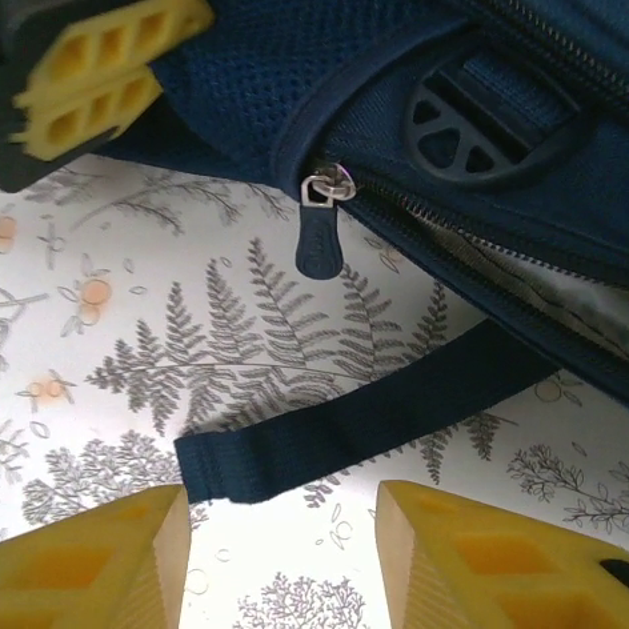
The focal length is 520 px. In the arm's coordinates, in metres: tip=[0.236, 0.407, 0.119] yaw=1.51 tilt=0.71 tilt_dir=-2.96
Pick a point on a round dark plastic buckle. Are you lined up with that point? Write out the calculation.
Round dark plastic buckle: pixel (487, 116)
Spot straight below the gripper: (337, 473)
Gap right in the picture: about 0.047 m
Gap up in the picture: about 0.083 m
Picture right, in the arm's axes = (cos(yaw), sin(yaw)) = (cos(1.51), sin(1.51)) = (0.061, 0.998)
Picture up, in the arm's axes = (-sin(yaw), cos(yaw)) = (-0.998, 0.061)
Move = gap right * picture right + gap up * picture up = 0.047 * (0.061, 0.998) + 0.083 * (-0.998, 0.061) = (-0.080, 0.052) m
Goal = tip + move = (0.236, 0.407) + (-0.080, 0.052) = (0.156, 0.459) m
Length of the move = sqrt((-0.080)^2 + 0.052^2) = 0.095 m
Lined up (within 0.02 m)? 0.095 >= 0.02, so no
